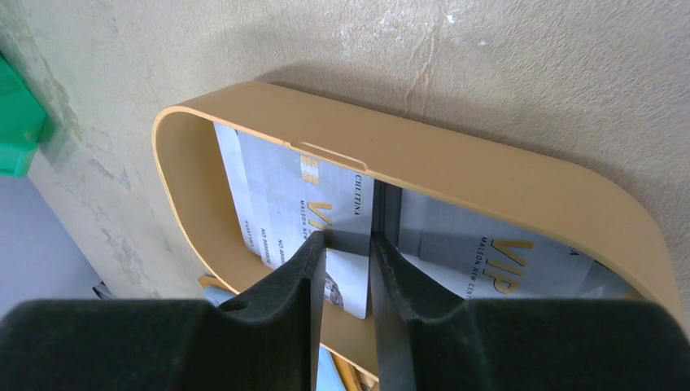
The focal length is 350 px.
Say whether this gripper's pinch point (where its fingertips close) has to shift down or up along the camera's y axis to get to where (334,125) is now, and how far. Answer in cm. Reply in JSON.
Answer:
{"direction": "up", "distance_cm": 3.9}

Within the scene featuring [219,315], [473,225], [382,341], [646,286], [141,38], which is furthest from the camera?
[141,38]

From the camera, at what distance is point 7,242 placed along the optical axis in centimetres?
52.7

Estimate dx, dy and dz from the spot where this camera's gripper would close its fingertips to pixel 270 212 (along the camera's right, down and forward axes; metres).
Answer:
(-0.036, -0.010, 0.013)

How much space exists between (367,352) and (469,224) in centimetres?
7.5

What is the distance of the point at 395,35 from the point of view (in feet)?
0.374

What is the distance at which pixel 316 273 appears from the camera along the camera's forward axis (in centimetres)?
10.2

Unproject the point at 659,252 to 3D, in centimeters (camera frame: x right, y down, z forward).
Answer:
(7.1, 1.2, 8.1)

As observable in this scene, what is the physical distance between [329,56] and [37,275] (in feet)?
2.226

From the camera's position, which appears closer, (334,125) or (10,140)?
(334,125)

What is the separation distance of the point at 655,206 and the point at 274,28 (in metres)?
0.141

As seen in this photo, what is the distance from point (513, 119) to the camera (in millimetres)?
107

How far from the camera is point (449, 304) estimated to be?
0.075 meters

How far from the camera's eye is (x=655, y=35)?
81 mm

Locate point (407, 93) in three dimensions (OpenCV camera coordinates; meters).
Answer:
(0.019, -0.037, 0.122)

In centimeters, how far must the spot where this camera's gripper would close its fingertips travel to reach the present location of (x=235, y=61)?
9.4

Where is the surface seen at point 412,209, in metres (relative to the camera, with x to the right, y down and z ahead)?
(0.023, 0.003, 0.132)

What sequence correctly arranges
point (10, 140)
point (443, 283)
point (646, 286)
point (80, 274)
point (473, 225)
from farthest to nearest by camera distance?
point (80, 274)
point (10, 140)
point (443, 283)
point (473, 225)
point (646, 286)

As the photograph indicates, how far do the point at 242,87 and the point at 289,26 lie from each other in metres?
0.030

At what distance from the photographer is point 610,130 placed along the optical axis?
9.5 centimetres

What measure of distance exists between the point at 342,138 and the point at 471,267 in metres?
0.070

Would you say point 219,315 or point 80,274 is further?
point 80,274

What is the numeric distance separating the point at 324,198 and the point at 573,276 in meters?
0.088

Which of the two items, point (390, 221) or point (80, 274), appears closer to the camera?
point (390, 221)

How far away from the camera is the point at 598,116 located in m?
0.095

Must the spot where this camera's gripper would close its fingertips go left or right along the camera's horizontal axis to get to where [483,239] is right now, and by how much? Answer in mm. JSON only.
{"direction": "right", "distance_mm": 48}

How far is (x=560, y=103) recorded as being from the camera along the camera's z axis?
98 mm
